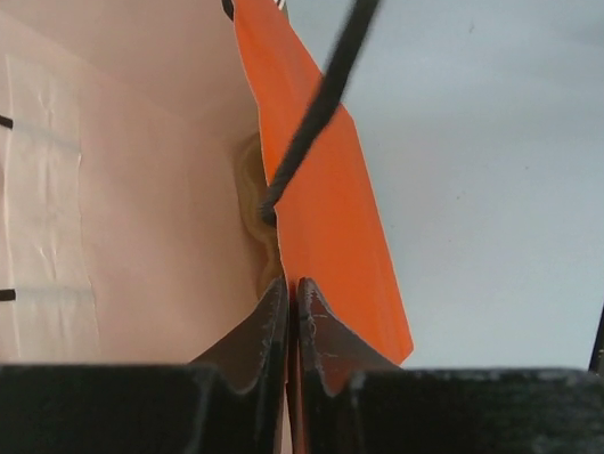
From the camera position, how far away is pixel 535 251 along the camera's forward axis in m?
0.39

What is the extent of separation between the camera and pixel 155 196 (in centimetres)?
30.0

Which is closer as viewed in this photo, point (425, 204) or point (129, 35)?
point (129, 35)

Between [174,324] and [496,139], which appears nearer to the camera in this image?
[174,324]

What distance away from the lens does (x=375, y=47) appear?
0.43 metres

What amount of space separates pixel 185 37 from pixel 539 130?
0.32m

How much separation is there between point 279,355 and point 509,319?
1.170ft

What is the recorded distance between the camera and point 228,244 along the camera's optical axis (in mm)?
360

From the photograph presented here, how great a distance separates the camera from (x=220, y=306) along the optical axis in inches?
13.12

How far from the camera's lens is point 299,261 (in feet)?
0.50

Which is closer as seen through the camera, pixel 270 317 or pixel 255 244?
pixel 270 317

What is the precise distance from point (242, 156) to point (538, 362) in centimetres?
30.8

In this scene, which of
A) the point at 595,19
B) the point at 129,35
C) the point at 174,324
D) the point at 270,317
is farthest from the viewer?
the point at 595,19

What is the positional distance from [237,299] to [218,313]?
0.03 m

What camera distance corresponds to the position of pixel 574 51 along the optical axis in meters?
0.40

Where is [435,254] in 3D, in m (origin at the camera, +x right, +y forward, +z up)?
(0.120, 0.399, -0.025)

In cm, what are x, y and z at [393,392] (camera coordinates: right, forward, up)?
(0.7, 3.3, -1.2)

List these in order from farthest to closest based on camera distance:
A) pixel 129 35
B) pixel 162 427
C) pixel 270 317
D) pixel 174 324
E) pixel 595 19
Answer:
pixel 595 19
pixel 174 324
pixel 129 35
pixel 270 317
pixel 162 427

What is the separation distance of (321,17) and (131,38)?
255 millimetres

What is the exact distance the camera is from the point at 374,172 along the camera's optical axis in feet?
1.37

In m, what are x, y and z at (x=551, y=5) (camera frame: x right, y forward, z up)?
(0.230, 0.412, 0.204)

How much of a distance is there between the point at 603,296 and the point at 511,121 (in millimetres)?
169

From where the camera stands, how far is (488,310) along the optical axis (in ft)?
1.27
